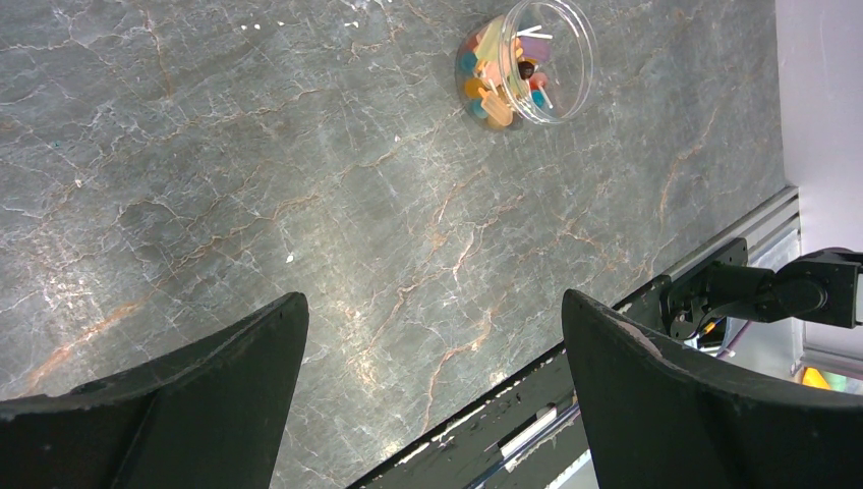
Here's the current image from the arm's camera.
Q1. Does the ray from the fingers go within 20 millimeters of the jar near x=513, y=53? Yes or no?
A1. no

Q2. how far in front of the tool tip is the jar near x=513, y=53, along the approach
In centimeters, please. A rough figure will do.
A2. I'd say 19 centimeters.

